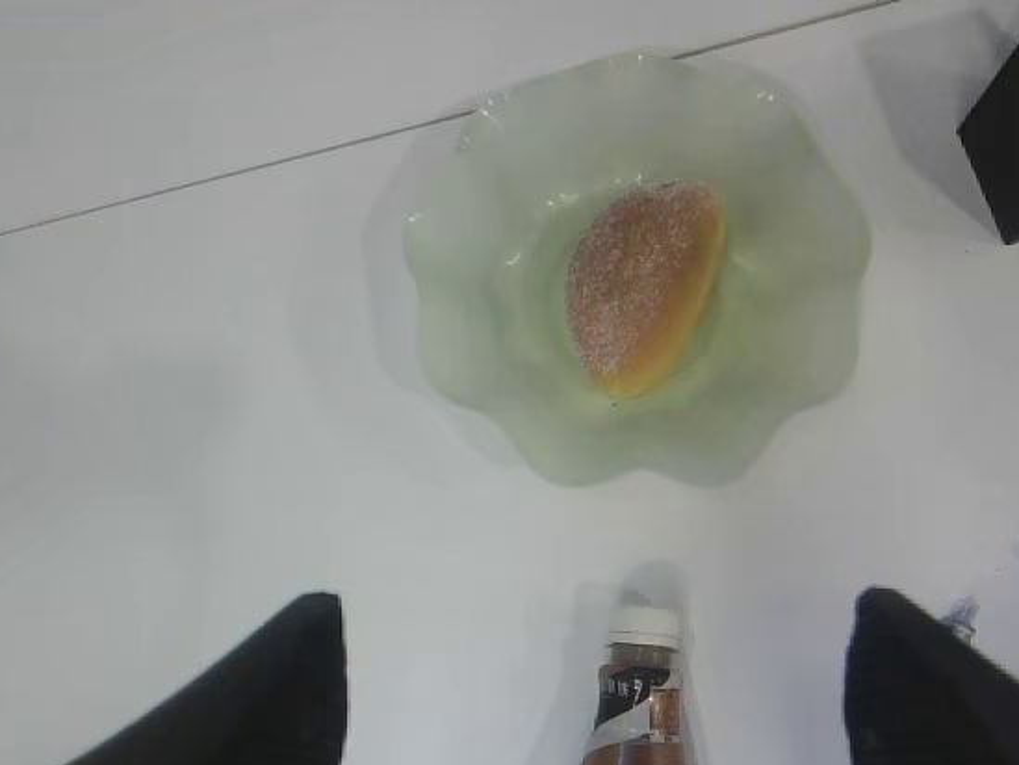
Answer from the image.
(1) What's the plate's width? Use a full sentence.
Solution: Measured across, the plate comes to 8.5 inches.
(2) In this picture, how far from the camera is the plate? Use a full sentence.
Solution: The camera sees the plate at a depth of 17.4 inches.
